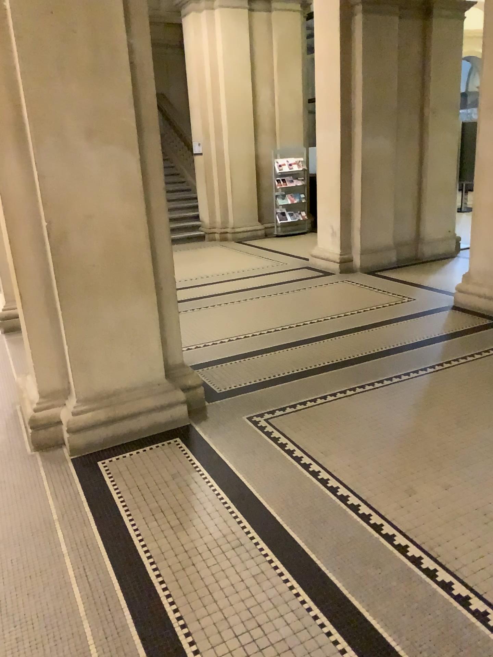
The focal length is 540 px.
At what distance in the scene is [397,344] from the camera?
445 cm

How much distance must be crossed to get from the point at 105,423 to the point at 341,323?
8.36 feet

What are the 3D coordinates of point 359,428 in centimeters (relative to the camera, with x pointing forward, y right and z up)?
(317, 66, -63)

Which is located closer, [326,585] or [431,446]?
[326,585]

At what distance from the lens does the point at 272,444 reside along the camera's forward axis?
3.07 m

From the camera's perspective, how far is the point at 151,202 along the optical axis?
3035mm

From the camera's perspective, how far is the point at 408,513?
7.94ft

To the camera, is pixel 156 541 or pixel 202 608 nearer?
pixel 202 608

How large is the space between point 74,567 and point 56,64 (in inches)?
91.0

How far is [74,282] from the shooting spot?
2957 mm

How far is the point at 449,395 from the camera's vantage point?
351 cm

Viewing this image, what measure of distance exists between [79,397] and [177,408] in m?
0.57

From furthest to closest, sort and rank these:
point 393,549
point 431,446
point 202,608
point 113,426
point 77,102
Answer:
point 113,426
point 431,446
point 77,102
point 393,549
point 202,608

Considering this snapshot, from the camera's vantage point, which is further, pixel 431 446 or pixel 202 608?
pixel 431 446

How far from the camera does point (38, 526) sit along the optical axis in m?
2.50

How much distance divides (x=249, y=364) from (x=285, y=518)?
1.87 m

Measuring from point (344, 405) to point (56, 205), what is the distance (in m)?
2.08

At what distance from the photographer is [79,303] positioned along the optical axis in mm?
2998

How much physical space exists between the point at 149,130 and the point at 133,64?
14.1 inches

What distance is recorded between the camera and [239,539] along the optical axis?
2.33m

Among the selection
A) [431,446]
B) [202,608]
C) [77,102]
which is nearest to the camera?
[202,608]

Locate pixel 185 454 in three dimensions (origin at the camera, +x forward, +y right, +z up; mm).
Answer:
(3035, -337, -741)

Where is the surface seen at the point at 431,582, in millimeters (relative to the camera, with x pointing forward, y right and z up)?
(2025, 691, -972)
